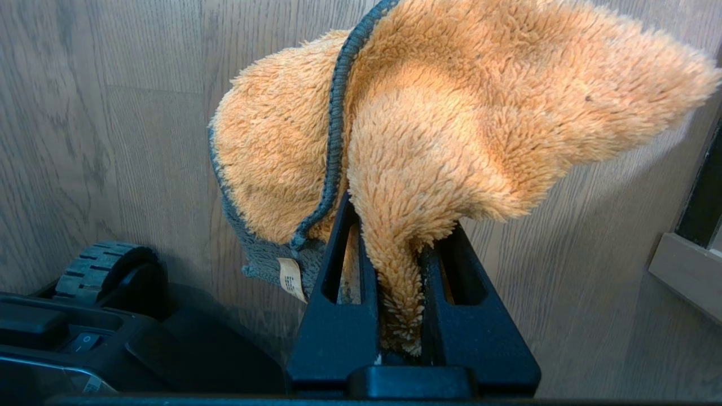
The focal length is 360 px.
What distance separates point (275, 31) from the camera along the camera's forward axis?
0.438 m

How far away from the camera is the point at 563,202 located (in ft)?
1.590

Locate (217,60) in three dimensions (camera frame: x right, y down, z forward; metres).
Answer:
(-0.178, -0.180, 0.451)

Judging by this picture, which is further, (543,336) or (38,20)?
(543,336)

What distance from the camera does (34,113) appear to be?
1.581 ft

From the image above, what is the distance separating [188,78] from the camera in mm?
459

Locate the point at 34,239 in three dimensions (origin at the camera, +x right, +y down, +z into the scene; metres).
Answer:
(-0.490, 0.055, 0.539)

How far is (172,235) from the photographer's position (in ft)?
1.720

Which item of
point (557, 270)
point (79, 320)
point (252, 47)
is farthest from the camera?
point (557, 270)

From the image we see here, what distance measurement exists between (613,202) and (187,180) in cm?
58.8

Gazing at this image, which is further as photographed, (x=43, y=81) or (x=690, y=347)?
(x=690, y=347)

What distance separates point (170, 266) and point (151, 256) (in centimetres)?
3.5

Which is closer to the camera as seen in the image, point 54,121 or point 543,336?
point 54,121

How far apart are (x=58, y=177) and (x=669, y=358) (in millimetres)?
965

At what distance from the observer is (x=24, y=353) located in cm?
29.6

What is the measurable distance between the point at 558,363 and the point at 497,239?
25.1 centimetres

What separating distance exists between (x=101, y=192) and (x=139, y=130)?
0.113 m

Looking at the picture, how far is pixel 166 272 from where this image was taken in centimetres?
54.3

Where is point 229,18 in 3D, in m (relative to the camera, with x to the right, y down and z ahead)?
(-0.158, -0.226, 0.436)

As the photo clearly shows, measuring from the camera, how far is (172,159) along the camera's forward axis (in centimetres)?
49.1

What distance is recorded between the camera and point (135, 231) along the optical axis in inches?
20.69

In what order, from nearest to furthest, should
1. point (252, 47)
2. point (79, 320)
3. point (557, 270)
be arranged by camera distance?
point (79, 320), point (252, 47), point (557, 270)

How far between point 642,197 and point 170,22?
658mm
